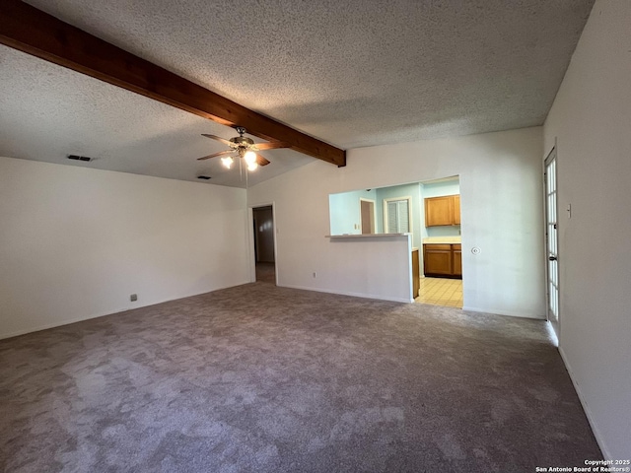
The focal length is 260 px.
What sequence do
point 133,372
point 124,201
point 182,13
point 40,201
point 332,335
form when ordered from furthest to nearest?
point 124,201
point 40,201
point 332,335
point 133,372
point 182,13

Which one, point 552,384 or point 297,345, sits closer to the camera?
point 552,384

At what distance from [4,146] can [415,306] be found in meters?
5.94

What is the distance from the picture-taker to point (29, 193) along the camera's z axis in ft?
12.3

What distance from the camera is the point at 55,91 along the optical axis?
7.71ft

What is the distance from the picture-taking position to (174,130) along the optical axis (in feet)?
11.0

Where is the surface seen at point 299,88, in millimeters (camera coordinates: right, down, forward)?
(-156, -1426, 2523)

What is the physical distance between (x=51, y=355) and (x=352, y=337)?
336cm

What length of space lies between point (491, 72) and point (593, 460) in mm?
2655

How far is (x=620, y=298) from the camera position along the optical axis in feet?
4.00

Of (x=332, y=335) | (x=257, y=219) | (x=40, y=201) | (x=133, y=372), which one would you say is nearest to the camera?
(x=133, y=372)

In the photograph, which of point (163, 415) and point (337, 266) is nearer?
point (163, 415)

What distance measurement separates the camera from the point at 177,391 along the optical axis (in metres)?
2.13

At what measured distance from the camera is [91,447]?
5.22ft

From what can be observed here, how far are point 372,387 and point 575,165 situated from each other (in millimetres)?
2241

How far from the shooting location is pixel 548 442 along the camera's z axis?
1484 millimetres

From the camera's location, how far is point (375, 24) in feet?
5.61

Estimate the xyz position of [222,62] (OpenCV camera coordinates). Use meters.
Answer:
(-0.75, -1.41, 2.12)

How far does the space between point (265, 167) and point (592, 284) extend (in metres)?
5.01

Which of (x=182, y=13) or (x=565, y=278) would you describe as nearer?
(x=182, y=13)

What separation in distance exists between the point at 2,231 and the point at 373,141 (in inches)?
213

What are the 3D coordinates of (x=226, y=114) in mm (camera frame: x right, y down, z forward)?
(-924, -1261, 2719)

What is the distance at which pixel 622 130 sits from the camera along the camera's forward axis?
3.89 feet
